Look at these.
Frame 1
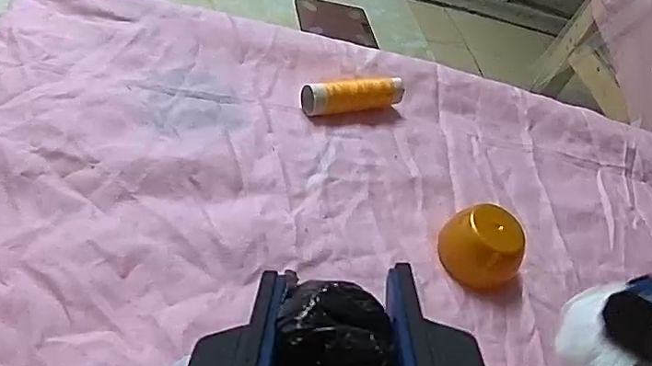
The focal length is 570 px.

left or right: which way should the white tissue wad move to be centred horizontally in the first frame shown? left
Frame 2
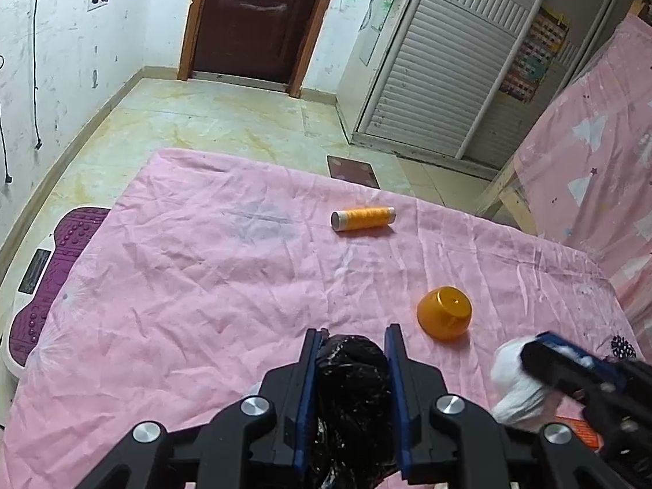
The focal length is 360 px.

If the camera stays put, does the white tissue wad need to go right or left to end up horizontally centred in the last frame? left
